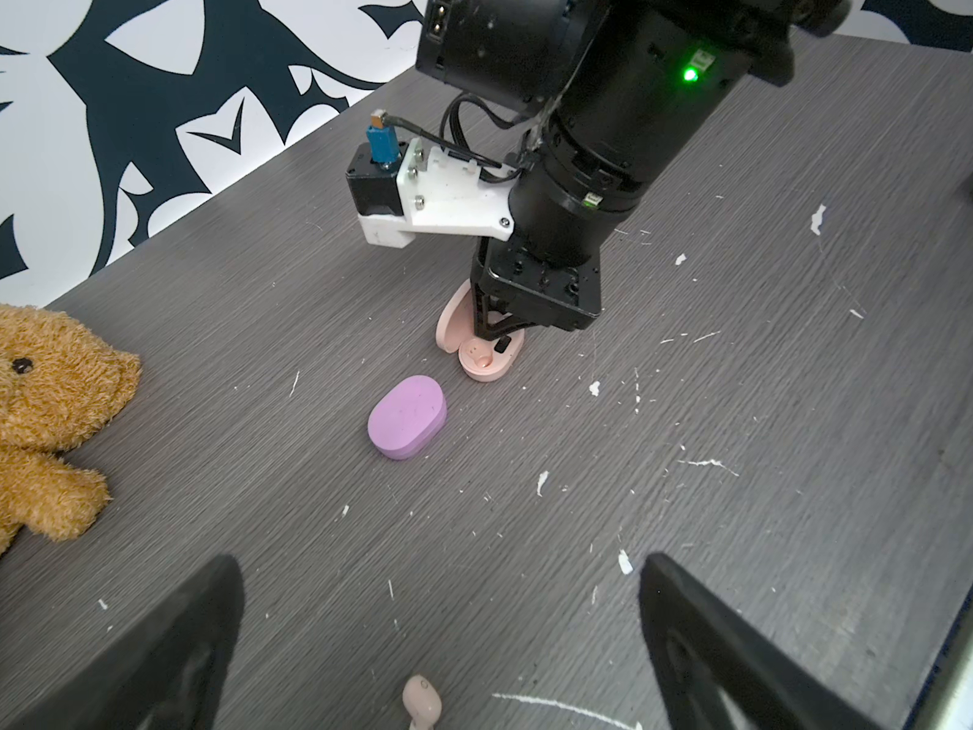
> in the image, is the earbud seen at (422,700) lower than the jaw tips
yes
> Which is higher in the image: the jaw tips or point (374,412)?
point (374,412)
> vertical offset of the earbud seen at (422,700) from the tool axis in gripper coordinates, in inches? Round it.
down 6 inches
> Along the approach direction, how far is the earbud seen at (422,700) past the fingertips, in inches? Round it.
2 inches
